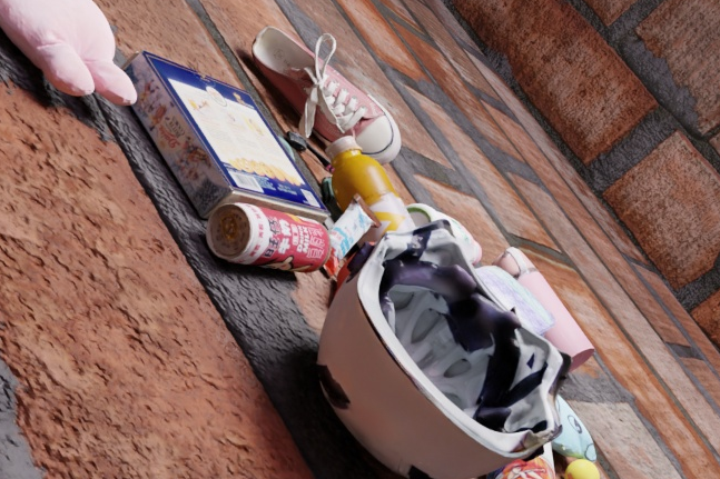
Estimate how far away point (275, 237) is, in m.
0.916
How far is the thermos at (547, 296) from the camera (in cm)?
150.6
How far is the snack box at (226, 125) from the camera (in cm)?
102.1
